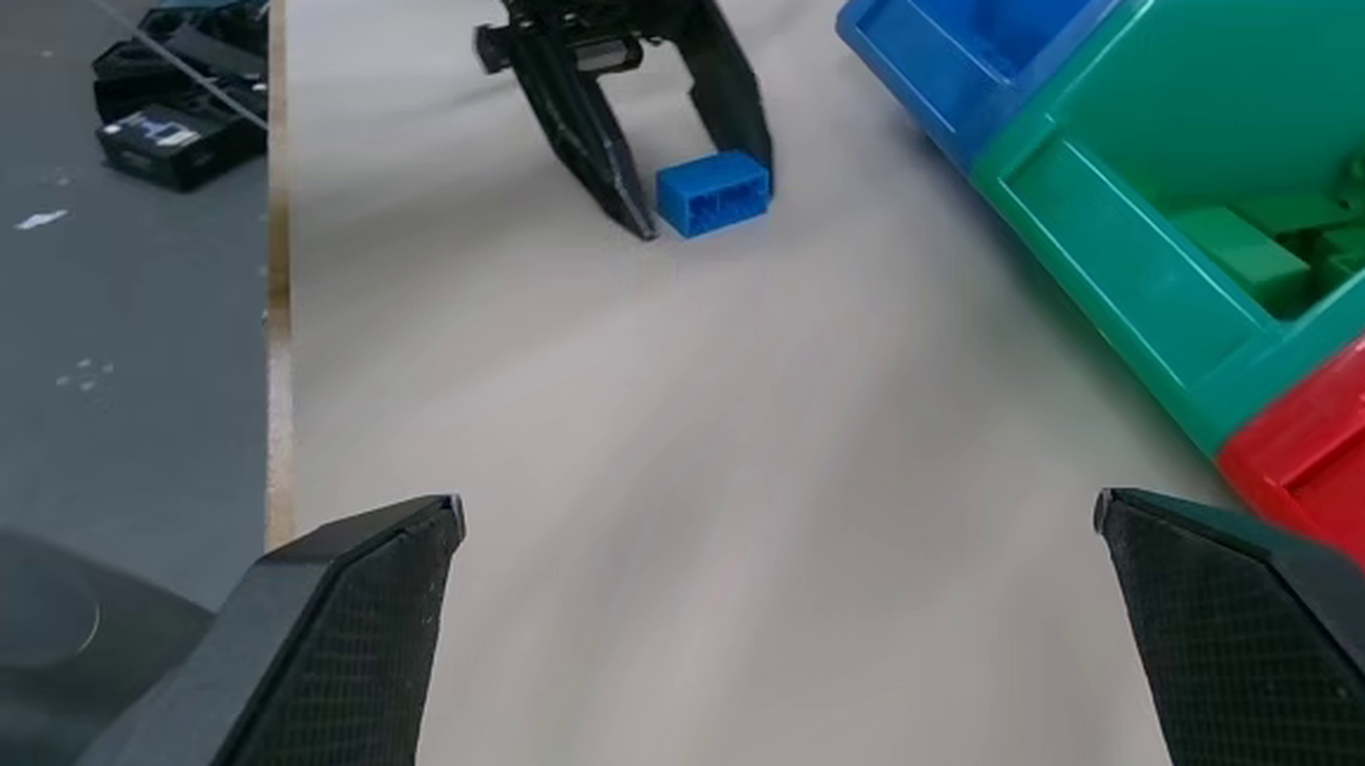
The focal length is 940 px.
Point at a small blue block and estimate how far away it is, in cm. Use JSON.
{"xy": [715, 192], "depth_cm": 28.9}
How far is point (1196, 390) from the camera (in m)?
0.21
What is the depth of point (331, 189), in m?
0.31
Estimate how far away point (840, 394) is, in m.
0.24
